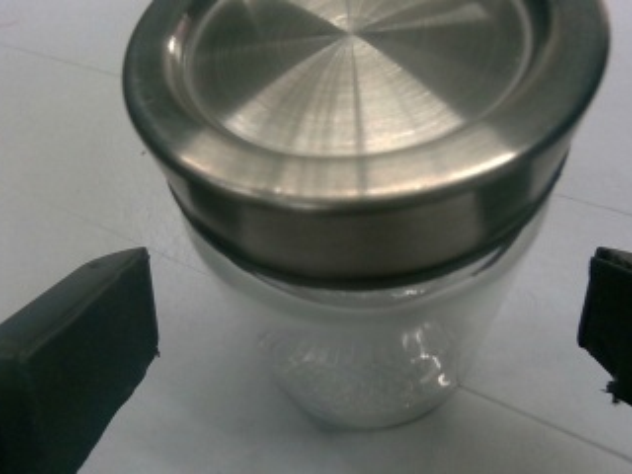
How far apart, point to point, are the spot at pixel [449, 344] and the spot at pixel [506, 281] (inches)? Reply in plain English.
The actual distance between the spot at pixel [449, 344] and the spot at pixel [506, 281] is close to 1.4 inches.

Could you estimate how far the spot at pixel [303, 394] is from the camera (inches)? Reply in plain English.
Judging by eye, the spot at pixel [303, 394] is 5.6 inches from the camera.

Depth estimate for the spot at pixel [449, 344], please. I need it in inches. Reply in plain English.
In this image, the depth of the spot at pixel [449, 344] is roughly 5.8 inches.

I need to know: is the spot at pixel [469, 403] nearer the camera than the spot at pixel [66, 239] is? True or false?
True

